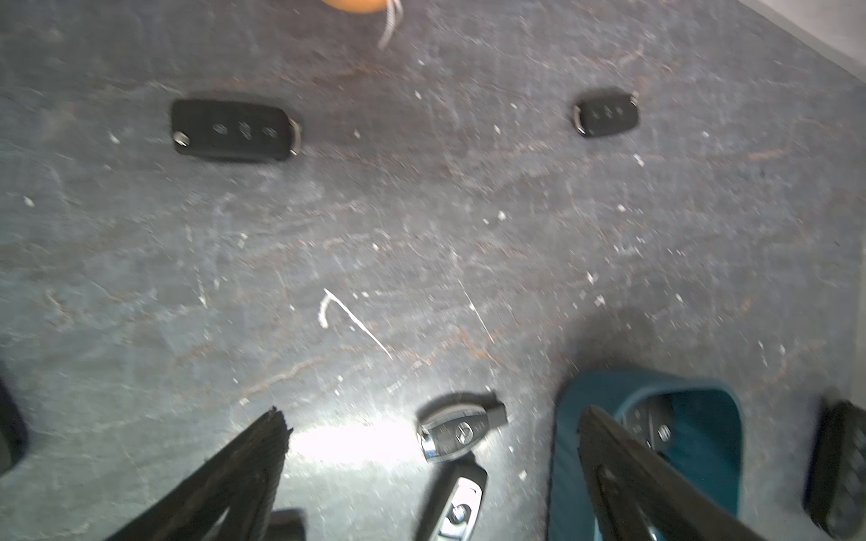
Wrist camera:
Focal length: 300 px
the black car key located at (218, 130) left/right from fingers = 12.9 centimetres left
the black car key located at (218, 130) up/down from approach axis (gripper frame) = 7.1 centimetres up
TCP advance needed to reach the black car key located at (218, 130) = 13.4 centimetres
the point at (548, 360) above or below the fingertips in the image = above
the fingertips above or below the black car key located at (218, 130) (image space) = below
